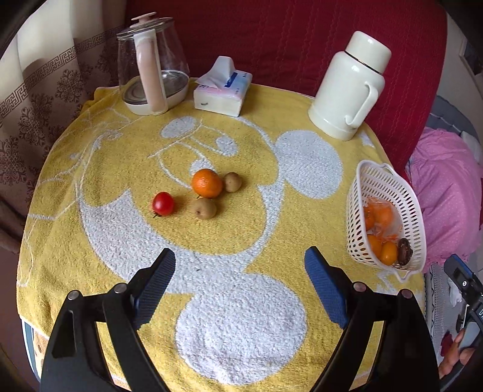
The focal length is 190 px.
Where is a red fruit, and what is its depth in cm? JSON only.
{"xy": [163, 203], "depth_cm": 20.8}
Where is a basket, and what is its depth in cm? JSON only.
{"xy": [383, 178], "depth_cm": 24.0}
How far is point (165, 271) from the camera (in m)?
0.097
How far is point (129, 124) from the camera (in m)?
0.294
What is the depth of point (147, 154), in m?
0.260
